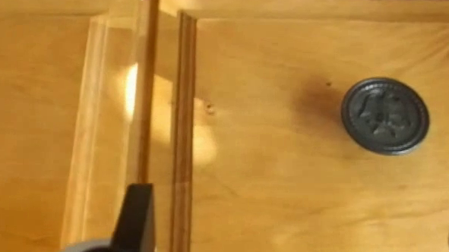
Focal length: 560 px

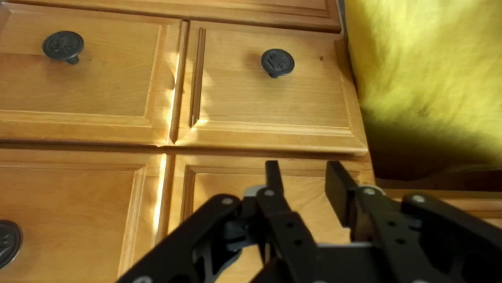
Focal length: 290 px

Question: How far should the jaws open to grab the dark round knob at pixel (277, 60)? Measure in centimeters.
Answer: 3.0 cm

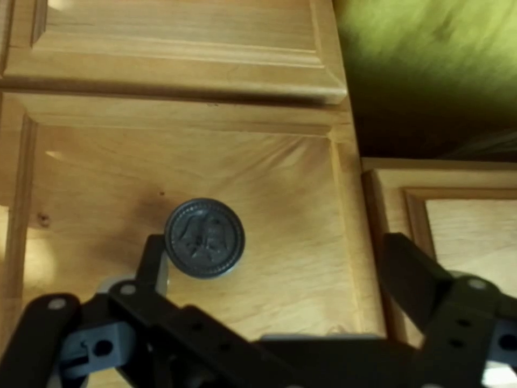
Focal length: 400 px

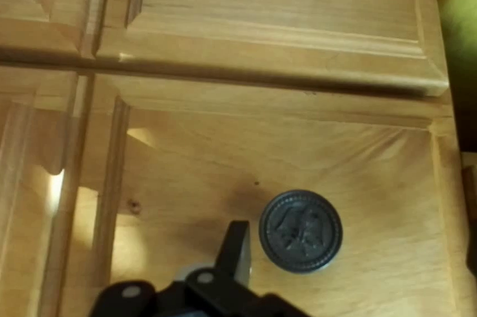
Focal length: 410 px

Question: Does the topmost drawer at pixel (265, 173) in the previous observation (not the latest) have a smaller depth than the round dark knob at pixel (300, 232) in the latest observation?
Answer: no

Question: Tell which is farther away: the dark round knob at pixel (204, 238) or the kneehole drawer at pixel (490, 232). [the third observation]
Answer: the kneehole drawer

